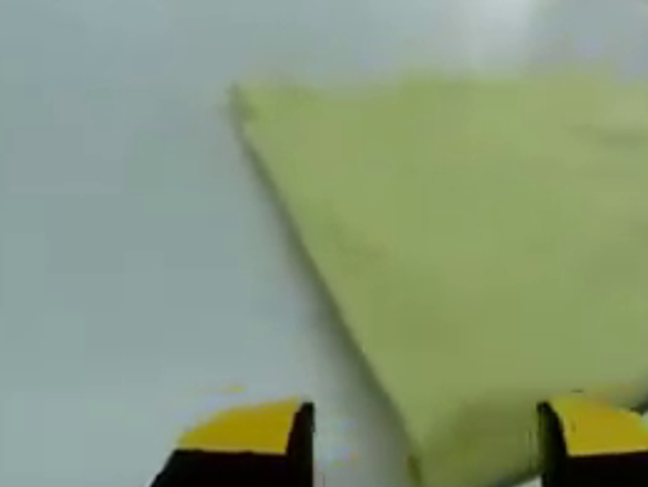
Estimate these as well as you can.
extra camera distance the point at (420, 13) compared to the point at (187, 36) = 9.1 cm
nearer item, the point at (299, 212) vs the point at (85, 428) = the point at (85, 428)
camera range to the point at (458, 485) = 14.3 cm
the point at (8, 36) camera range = 27.4 cm
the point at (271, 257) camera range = 19.7 cm
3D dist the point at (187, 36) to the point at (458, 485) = 28.6 cm
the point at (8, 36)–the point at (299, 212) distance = 23.5 cm
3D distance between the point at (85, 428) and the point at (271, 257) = 9.3 cm
